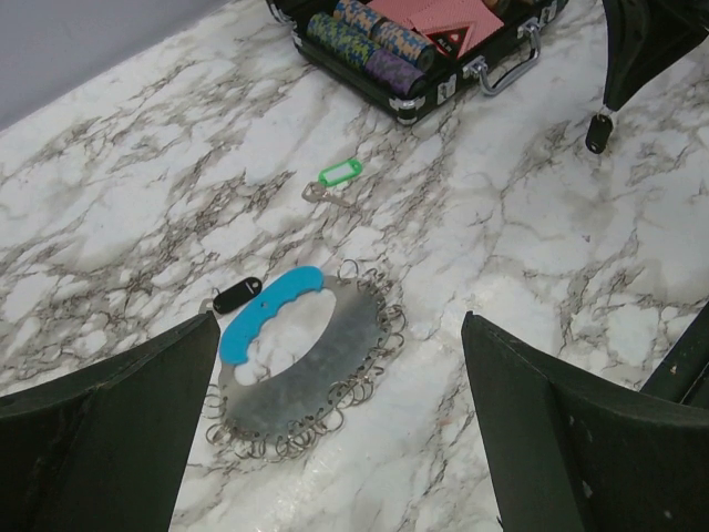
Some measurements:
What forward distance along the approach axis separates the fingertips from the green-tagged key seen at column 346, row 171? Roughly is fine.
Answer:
30 centimeters.
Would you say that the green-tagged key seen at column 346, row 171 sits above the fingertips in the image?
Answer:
Yes.
